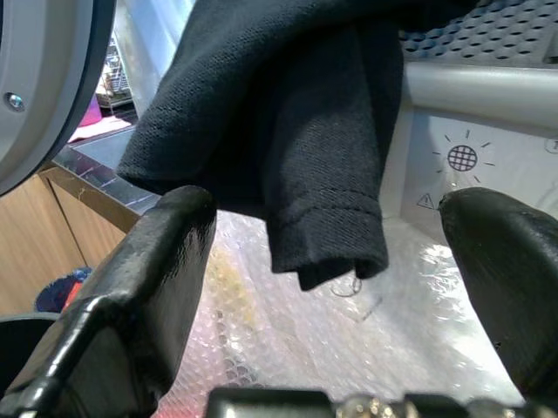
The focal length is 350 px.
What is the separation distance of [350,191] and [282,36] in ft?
0.16

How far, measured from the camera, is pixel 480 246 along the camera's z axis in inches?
3.22

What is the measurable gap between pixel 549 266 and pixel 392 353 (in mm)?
100

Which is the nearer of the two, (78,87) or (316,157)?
(316,157)

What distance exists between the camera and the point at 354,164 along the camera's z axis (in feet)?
0.32

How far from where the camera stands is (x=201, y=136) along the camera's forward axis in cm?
10.5

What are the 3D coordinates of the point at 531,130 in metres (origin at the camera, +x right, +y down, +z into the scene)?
(0.082, -0.024, 0.113)

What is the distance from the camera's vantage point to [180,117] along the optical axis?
10.1 cm

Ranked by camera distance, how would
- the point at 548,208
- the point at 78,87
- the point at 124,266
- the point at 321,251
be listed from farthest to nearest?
the point at 78,87
the point at 548,208
the point at 321,251
the point at 124,266

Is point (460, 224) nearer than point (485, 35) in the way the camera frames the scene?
Yes

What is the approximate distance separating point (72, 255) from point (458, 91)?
0.98 metres

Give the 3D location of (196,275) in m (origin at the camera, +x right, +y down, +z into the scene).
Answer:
(-0.020, 0.017, 0.084)

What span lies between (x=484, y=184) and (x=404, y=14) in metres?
0.08

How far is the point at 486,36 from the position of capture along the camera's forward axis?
136mm

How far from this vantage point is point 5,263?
3.462ft

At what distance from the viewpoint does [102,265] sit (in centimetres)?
6.3

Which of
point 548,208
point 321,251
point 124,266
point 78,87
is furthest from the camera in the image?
point 78,87

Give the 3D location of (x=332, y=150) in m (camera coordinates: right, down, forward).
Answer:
(0.015, -0.015, 0.098)

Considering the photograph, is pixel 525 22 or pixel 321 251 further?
pixel 525 22

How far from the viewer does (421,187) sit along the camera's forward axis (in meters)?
0.14

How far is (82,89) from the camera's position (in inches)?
8.31

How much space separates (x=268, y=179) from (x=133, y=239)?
1.84 inches
